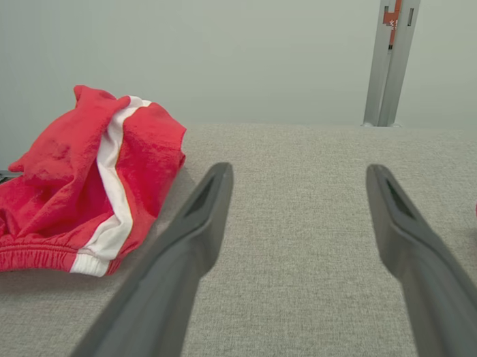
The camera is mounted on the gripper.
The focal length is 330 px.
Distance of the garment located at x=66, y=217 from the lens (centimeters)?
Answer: The depth is 23.7 centimeters.
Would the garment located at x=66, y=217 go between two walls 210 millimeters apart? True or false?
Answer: True
